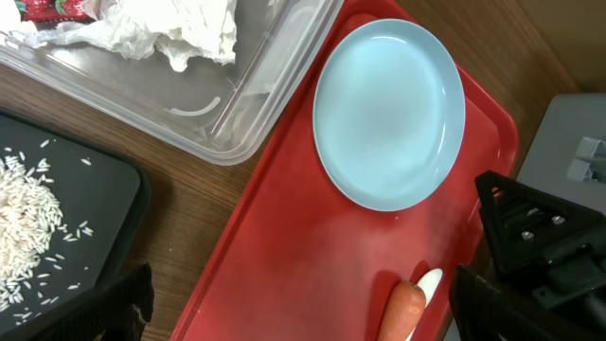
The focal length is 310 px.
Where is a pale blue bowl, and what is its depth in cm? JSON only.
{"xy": [390, 102], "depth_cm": 31.7}
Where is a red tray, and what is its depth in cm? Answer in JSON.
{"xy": [314, 255], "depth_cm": 30.7}
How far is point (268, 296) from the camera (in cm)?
29.2
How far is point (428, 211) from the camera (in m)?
0.36
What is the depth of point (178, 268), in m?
0.26
